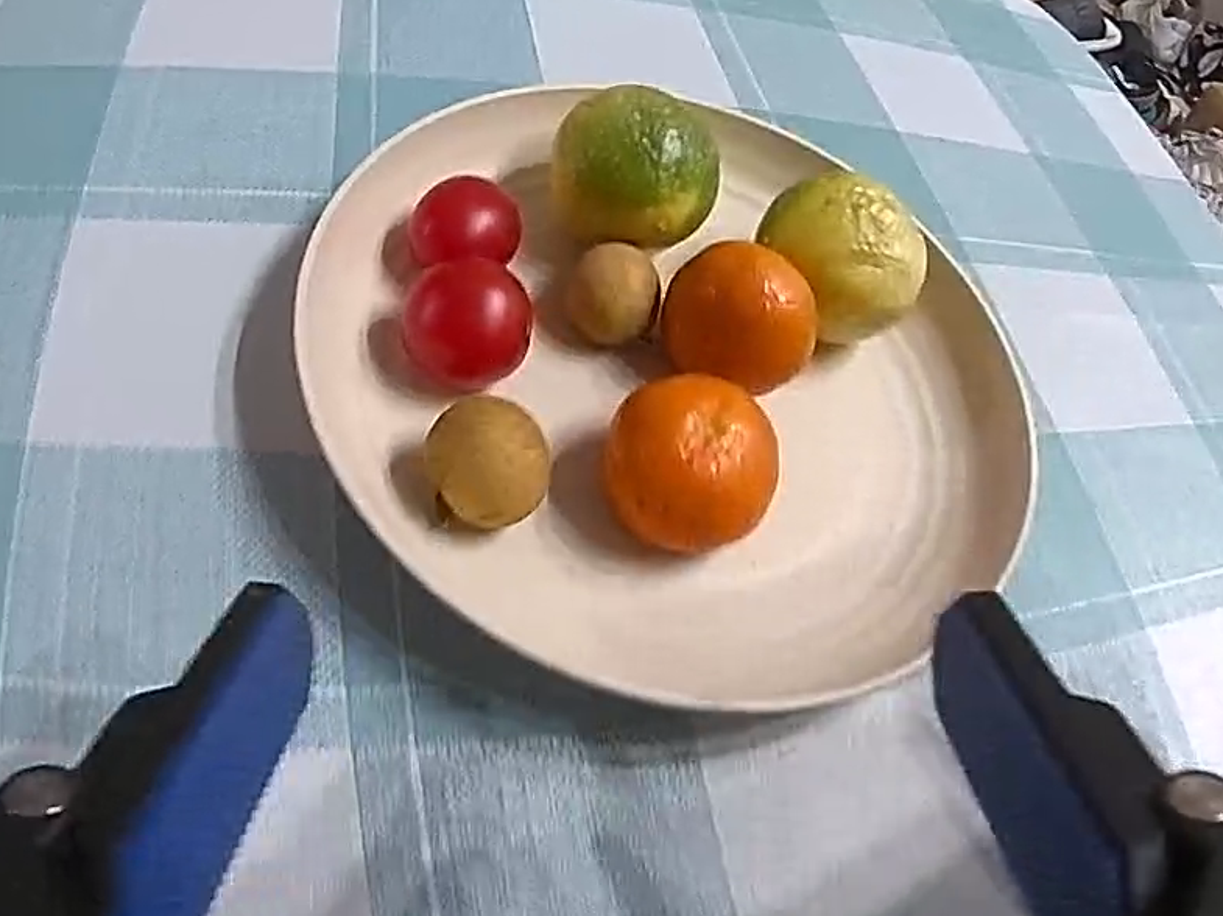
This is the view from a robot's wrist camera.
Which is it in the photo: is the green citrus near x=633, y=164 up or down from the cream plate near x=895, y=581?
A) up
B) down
A
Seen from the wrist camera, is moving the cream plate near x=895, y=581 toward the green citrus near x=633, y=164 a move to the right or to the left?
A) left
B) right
A
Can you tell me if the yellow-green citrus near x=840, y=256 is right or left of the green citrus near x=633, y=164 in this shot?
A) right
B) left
A
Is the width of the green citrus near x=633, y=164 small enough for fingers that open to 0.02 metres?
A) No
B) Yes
A
